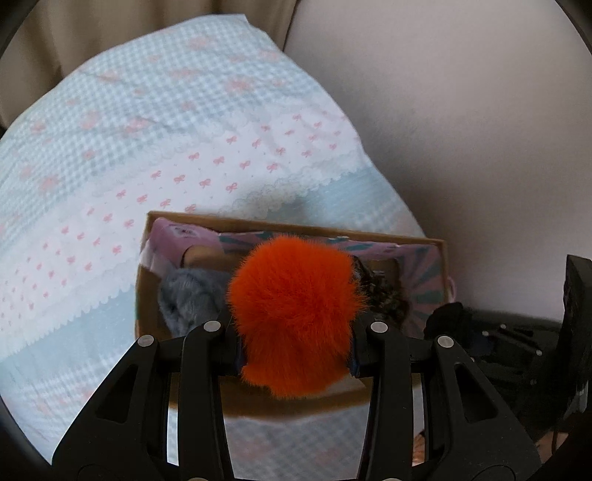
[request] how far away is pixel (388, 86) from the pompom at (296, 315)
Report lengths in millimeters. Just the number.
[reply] 520
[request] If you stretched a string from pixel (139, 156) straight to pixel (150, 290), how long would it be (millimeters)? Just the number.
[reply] 225
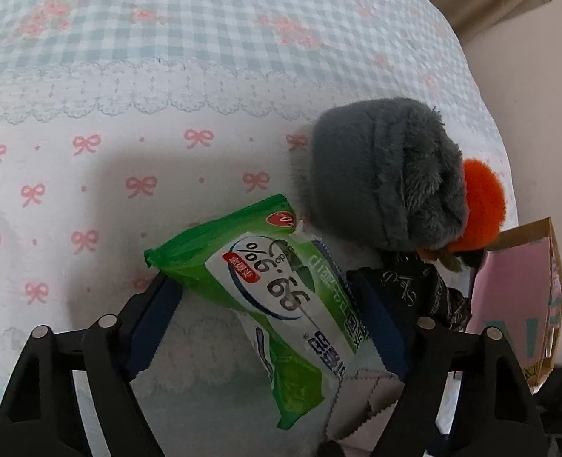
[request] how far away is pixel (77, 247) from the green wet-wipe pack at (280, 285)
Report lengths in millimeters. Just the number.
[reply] 96
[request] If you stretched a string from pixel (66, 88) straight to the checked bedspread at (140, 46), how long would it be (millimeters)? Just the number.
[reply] 55
